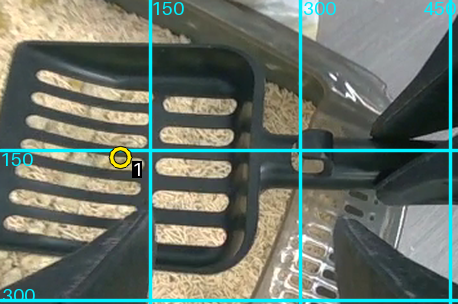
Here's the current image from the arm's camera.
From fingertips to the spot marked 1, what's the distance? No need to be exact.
10 cm.

